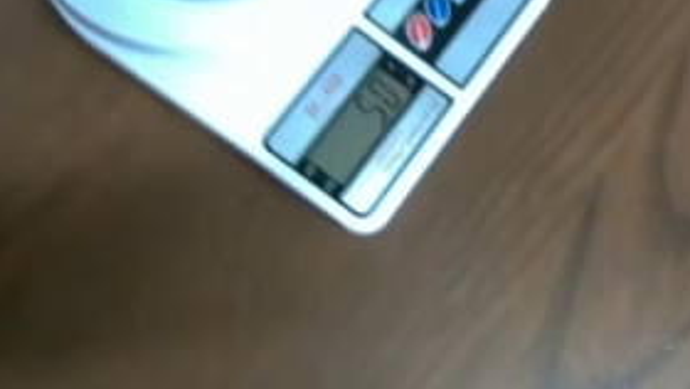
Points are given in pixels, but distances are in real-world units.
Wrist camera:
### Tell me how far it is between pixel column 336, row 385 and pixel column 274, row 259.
0.060 m

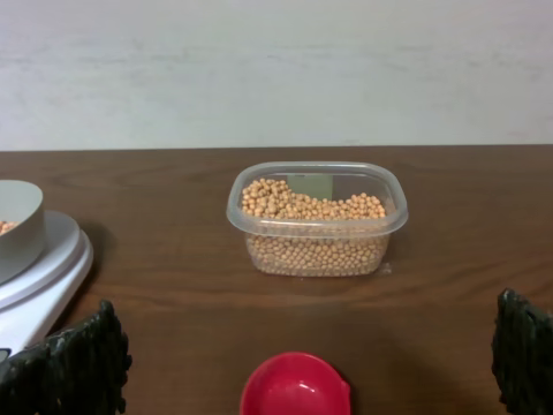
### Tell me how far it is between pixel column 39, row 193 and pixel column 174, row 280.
0.137 m

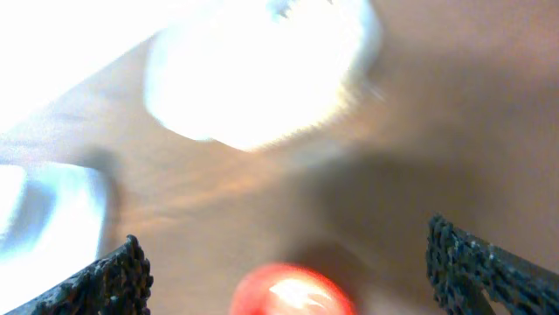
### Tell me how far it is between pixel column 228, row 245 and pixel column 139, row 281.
0.123 m

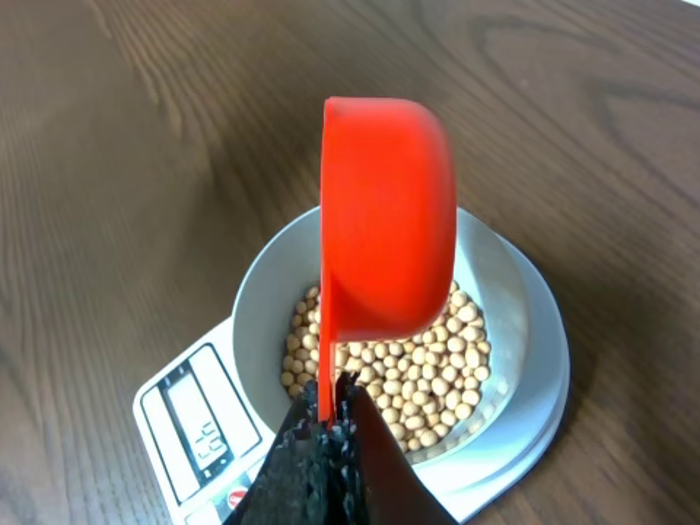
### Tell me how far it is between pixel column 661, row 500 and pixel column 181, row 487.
0.221 m

